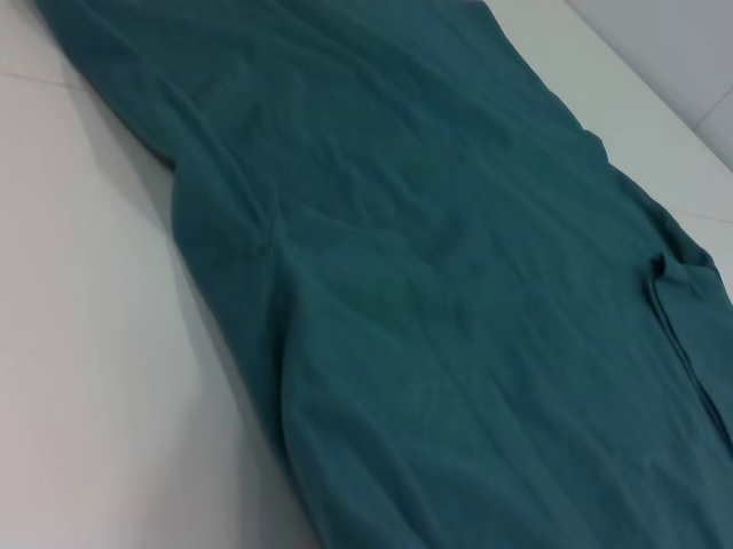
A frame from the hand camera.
Operator: please estimate depth for the point at <80, 528>
(in centimeters)
Robot: 19.5 cm
Operator: The point at <487, 203> vs the point at <29, 476>: how much deeper into the scene is the first? (in centimeters)
Robot: 26.2 cm
Operator: camera to the point at <625, 64> distance pls
(in centimeters)
Robot: 101.3 cm
Operator: Please report the distance between the lens and the point at <310, 382>. (in centimeters)
Robot: 25.1 cm
Operator: Is the point at <657, 278> set back farther from the camera than the point at <330, 120>?
Robot: yes
